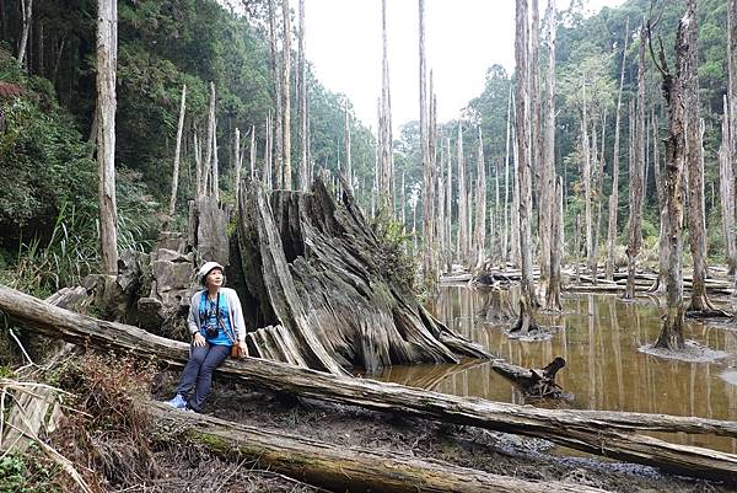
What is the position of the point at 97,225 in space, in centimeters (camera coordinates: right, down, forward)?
(-497, -38, 905)

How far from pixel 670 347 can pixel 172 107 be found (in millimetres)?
17185

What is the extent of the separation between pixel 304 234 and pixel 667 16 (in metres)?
35.4

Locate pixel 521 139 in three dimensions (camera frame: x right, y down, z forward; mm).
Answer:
(3569, -2494, 11508)

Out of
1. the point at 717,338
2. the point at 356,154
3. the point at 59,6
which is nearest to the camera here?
the point at 717,338

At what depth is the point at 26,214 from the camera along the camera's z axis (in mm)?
8055

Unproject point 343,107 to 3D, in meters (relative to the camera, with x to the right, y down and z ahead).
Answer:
(-2.80, -15.44, 54.84)

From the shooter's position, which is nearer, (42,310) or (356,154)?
(42,310)

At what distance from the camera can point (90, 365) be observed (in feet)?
11.1

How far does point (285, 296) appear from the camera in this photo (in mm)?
6324

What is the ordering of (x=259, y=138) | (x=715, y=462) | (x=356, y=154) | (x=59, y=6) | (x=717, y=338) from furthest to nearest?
(x=356, y=154) > (x=259, y=138) > (x=59, y=6) > (x=717, y=338) > (x=715, y=462)

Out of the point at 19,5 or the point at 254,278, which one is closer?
the point at 254,278

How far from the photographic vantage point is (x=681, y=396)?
569cm

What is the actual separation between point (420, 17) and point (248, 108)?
1654 cm

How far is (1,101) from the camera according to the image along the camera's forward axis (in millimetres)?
8055

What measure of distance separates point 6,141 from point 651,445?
9.06 metres

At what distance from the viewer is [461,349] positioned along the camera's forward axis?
7836mm

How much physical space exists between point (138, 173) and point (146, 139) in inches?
217

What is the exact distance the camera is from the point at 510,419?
12.8 ft

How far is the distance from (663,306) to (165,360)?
13.6m

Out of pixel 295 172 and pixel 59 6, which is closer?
pixel 59 6

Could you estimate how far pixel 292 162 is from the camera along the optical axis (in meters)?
36.7

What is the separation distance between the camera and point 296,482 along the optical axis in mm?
3266
